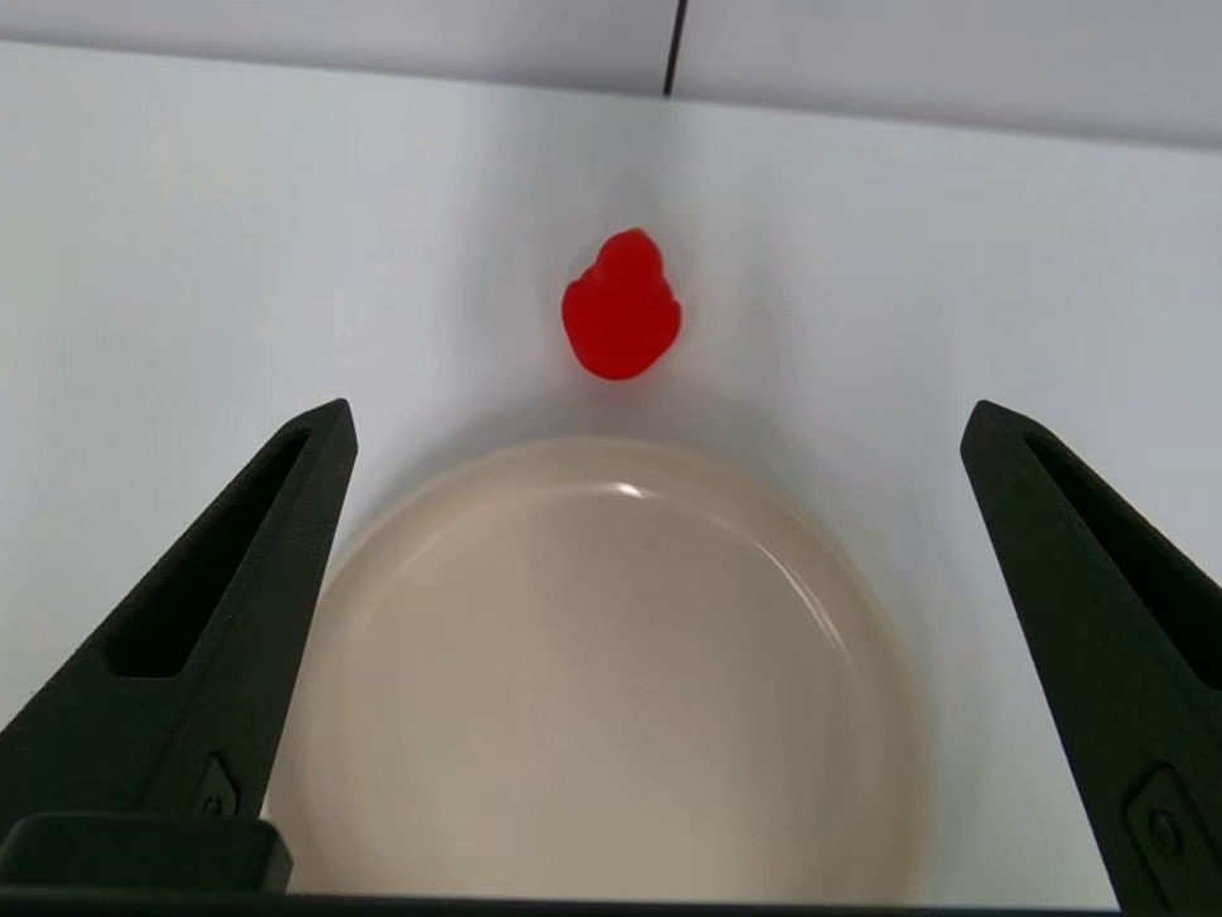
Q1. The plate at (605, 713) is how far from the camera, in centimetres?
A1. about 29.4 cm

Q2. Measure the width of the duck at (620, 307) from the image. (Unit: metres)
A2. about 0.046 m

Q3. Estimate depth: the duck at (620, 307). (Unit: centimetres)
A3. about 31.1 cm

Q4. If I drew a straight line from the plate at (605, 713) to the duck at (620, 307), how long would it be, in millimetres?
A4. about 150 mm

